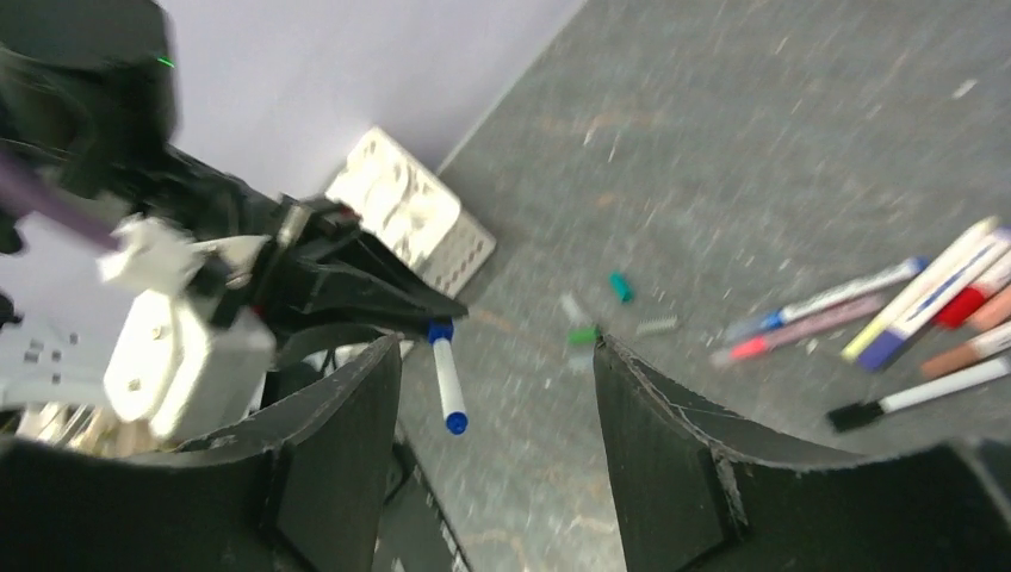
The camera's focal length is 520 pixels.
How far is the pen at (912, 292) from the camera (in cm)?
32.7
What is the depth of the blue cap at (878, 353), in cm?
32.8
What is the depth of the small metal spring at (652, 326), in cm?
43.1
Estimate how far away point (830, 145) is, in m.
0.42
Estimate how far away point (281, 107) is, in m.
0.67
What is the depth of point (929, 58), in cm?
40.4
